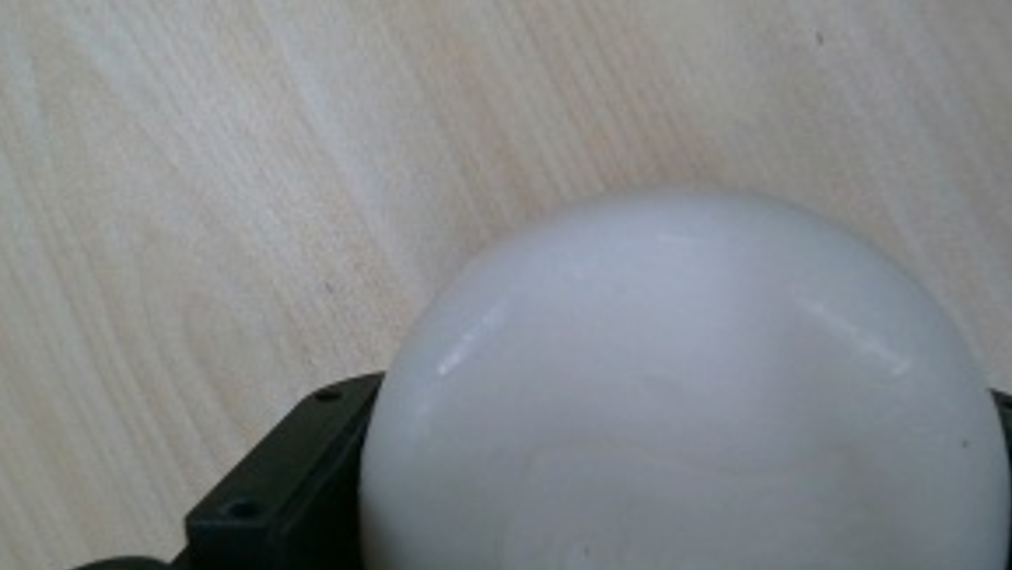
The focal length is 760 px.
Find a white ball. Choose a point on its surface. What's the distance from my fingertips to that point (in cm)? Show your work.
Where the fingertips would meet: at (643, 407), depth: about 11.2 cm
White ball: at (684, 459), depth: about 6.7 cm
Ahead = object depth - fingertip depth = 6.7 - 11.2 = -4.5 cm
Right of the fingertips: about 0.0 cm
Down from the fingertips: about 0.2 cm
Total distance = sqrt(ahead^2 + right^2 + down^2) = sqrt((-4.5)^2 + 0.0^2 + 0.2^2) = 4.5 cm
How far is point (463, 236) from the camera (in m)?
0.133
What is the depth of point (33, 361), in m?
0.138
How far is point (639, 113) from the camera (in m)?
0.129
